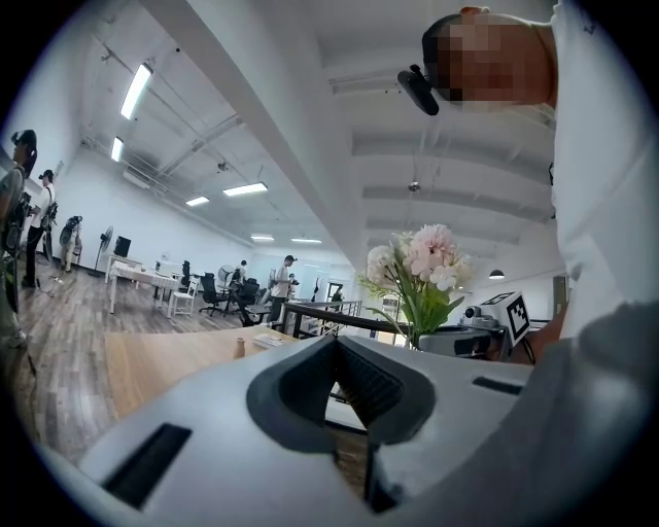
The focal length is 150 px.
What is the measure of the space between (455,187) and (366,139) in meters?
2.23

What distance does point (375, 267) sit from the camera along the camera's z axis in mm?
229

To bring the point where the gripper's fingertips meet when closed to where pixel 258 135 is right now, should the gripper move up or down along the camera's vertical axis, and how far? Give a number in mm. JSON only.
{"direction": "up", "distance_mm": 949}

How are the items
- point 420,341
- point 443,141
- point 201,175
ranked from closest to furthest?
point 420,341
point 443,141
point 201,175

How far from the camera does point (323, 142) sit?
4.733 feet

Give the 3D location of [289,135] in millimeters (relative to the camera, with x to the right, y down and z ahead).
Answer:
(-301, -925, 939)

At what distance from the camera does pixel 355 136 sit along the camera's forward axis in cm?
216.7

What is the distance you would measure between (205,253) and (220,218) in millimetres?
1532

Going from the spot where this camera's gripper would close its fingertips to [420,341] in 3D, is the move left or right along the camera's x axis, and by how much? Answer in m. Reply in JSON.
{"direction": "right", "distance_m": 0.108}

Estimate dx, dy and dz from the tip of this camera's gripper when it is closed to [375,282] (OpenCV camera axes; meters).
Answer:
(0.059, -0.021, 0.117)

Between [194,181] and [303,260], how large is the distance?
475.9 centimetres

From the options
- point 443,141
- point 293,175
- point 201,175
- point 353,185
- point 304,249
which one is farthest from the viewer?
point 304,249

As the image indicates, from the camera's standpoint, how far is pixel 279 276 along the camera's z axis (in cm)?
346.8

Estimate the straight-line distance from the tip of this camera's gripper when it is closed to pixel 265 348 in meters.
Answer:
1.01

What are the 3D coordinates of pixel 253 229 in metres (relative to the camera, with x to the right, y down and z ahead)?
(-3.533, -1.475, 6.636)

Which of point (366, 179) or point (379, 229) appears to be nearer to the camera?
point (366, 179)

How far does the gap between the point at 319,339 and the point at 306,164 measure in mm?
1462

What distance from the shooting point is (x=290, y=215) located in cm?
544.8

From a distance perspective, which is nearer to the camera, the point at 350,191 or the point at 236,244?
the point at 350,191

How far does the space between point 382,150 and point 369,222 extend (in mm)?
2909

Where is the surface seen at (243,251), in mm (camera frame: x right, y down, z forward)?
(-4029, -435, 6622)

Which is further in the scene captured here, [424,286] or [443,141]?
[443,141]

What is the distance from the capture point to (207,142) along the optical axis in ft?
6.79

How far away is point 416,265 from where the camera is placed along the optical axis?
0.17 metres

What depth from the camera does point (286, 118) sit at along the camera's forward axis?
85.6 cm

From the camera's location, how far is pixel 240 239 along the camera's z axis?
20.957ft

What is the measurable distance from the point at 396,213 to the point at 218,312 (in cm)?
565.1
